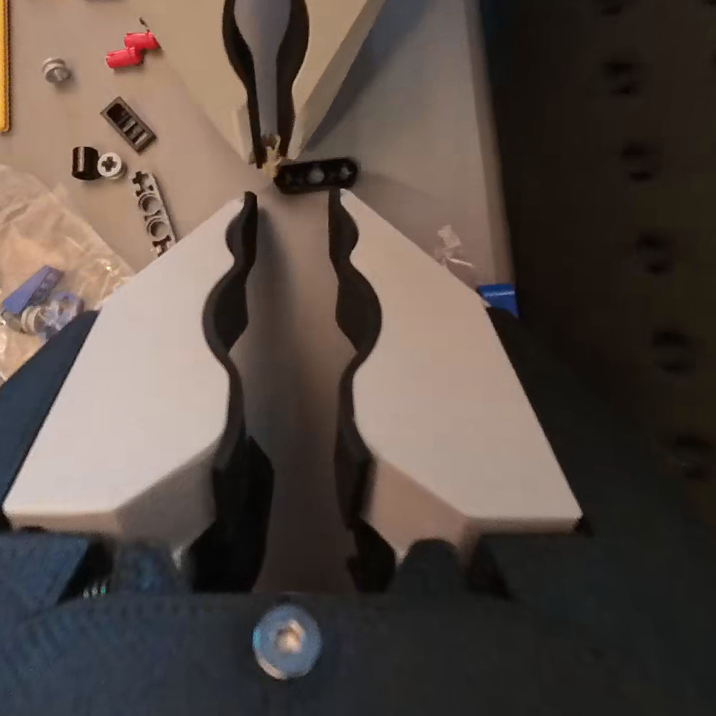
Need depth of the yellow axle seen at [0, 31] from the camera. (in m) The distance from the camera to the yellow axle seen at [0, 31] is 0.144 m.
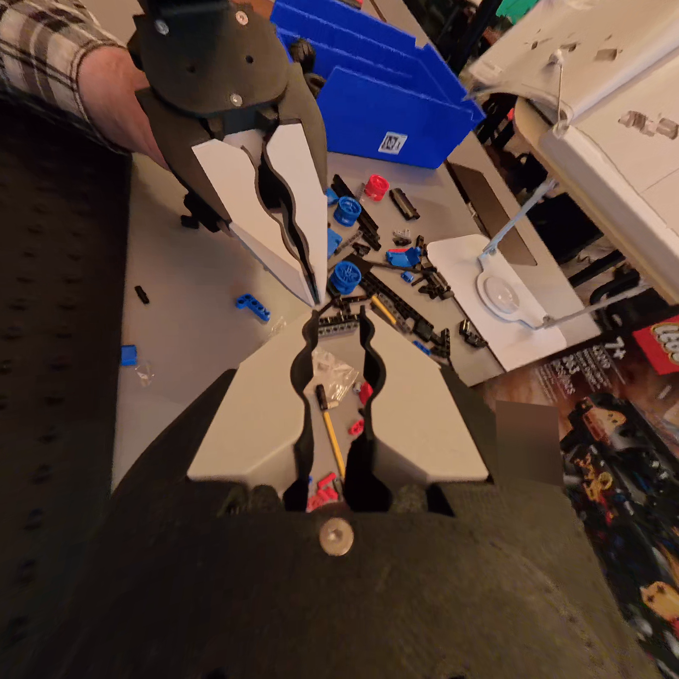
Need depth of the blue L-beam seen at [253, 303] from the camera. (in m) The distance from the camera to the blue L-beam seen at [253, 303] is 0.264 m.
